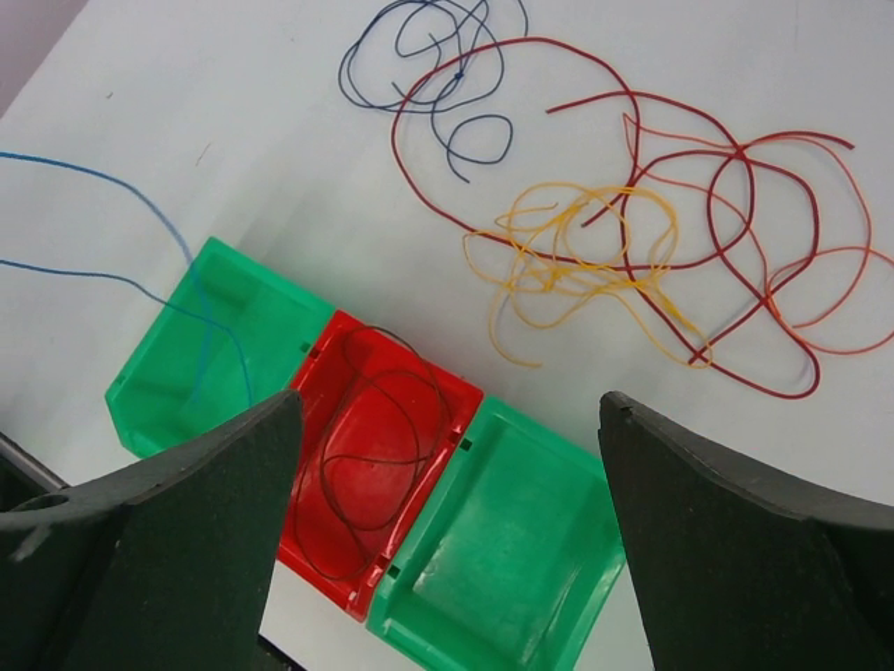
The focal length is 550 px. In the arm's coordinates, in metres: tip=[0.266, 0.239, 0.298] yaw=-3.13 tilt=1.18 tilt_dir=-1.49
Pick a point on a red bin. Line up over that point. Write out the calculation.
Red bin: pixel (419, 503)
Spot straight below the gripper: (515, 464)
Offset right in the picture ≈ -0.057 m
Offset up in the picture ≈ -0.028 m
Picture right, in the arm's axes = (cos(yaw), sin(yaw)) = (cos(-3.13), sin(-3.13)) = (-1.000, -0.012)
Picture up, in the arm's axes = (-sin(yaw), cos(yaw)) = (0.012, -1.000)
Move = offset right × picture right + offset up × picture up = -0.057 × (-1.000, -0.012) + (-0.028) × (0.012, -1.000) = (0.057, 0.029) m
Target = tip + move = (0.266, 0.239) + (0.057, 0.029) = (0.323, 0.268) m
Distance to move = √(0.057² + 0.029²) = 0.064 m
Lined up already (within 0.02 m)? 0.064 ≥ 0.02, so no
